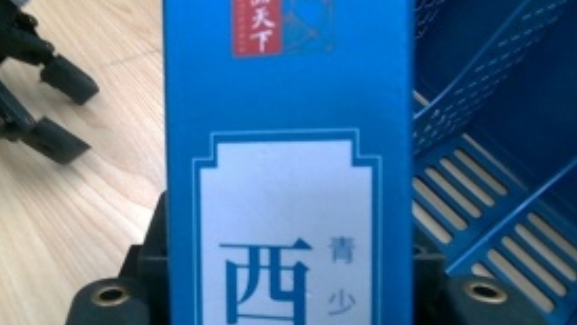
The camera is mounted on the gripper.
What's the range from the camera to point (398, 13), in mm?
Answer:
65 mm
How far away from the viewer does point (239, 220) sit, in mm?
Answer:
68 mm
What's the distance from my viewpoint to point (392, 140), in mm?
Answer:
66 mm
Tell me how far it is between point (239, 220) and point (392, 140). Answer in mm.
Answer:
24 mm
Estimate how far from the lens point (330, 176) is. Answer in mm.
Answer:
66 mm
How far is point (362, 123) from where the picture was taken, in mm?
Answer:
66 mm
What's the 3D distance point (330, 176) to point (163, 296), in mm?
Answer:
34 mm
